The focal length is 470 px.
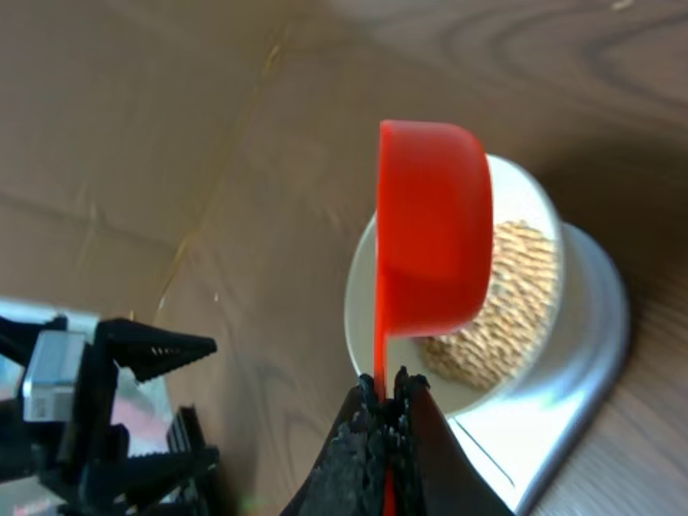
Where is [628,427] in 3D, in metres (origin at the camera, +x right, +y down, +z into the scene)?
(0.170, 0.101, 0.264)

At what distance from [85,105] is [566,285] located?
2.918 feet

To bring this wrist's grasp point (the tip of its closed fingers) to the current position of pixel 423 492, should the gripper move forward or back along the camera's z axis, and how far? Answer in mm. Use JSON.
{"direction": "back", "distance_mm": 37}

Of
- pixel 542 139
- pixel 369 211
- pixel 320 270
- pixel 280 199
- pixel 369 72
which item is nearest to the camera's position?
pixel 542 139

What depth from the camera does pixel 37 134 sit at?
839mm

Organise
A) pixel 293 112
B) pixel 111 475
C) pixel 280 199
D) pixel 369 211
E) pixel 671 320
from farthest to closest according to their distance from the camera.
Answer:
1. pixel 293 112
2. pixel 280 199
3. pixel 369 211
4. pixel 111 475
5. pixel 671 320

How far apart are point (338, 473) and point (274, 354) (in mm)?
559

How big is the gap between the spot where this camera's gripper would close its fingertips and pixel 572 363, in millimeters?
212

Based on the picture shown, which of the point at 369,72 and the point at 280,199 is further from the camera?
the point at 280,199

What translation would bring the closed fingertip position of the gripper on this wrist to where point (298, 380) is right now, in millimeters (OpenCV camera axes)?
(-58, 109, 456)

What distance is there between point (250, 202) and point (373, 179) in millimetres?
336

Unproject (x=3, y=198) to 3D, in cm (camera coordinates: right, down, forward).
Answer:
(-60.2, -10.6, 86.2)

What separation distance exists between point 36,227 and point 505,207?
0.905 metres

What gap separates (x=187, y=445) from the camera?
27.20 inches

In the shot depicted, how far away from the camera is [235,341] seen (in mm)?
712

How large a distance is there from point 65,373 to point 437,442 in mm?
287

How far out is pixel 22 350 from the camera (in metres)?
0.319

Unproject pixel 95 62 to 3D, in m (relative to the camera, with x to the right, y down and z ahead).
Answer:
(-0.427, -0.338, 0.825)

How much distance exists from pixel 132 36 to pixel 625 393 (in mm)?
908

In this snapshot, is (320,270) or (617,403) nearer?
(617,403)

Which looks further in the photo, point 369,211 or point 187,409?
point 187,409

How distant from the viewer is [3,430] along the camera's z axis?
32.0 cm

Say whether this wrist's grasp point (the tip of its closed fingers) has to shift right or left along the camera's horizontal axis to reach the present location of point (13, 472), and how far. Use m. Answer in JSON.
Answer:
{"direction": "left", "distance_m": 0.221}

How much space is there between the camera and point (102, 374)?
1.133 feet

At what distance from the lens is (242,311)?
71.9 centimetres

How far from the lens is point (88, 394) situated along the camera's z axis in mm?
329

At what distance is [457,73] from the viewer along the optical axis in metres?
0.479
